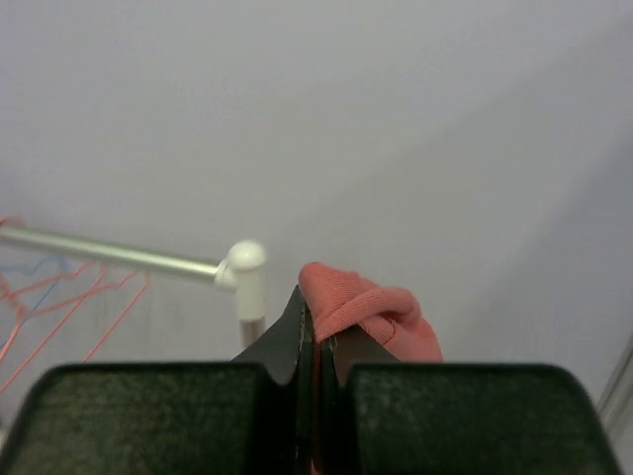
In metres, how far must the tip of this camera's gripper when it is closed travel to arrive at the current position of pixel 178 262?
0.21

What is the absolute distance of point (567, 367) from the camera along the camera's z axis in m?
0.63

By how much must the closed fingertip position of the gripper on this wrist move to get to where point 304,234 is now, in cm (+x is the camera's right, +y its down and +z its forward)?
(-2.2, -3.1, 41.9)

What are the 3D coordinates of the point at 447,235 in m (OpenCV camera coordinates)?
(0.180, -0.010, 0.550)

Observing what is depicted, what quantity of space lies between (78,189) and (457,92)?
0.55 meters

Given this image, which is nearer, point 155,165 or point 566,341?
point 155,165

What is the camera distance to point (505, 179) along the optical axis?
509mm

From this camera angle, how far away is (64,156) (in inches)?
21.63

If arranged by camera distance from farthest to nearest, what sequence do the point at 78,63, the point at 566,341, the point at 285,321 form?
the point at 566,341 > the point at 78,63 > the point at 285,321

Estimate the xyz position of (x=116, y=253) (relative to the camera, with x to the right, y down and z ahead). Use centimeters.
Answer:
(-17.5, 1.0, 33.1)

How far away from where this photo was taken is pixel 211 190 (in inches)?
21.71

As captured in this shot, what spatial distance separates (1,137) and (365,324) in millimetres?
664

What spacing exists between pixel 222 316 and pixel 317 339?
58.4 centimetres

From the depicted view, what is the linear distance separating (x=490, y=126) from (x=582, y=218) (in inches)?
7.35

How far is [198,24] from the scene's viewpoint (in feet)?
1.52

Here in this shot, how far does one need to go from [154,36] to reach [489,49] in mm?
403

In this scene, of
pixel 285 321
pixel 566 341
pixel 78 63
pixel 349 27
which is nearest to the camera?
pixel 285 321

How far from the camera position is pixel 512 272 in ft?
1.85

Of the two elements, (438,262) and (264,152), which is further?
(438,262)

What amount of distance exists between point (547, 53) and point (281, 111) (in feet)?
1.05

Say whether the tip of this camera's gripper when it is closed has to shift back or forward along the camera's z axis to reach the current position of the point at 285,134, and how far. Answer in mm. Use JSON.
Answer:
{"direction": "forward", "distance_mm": 360}

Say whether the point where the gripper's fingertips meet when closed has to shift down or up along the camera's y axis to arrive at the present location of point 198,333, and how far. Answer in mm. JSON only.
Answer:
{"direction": "down", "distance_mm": 139}

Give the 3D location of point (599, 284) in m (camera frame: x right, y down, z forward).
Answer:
(0.409, 0.062, 0.560)

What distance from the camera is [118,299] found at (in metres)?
0.65

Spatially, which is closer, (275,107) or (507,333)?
(275,107)

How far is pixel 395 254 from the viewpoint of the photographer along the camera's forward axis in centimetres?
57.0

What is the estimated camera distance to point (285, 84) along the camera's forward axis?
1.585 feet
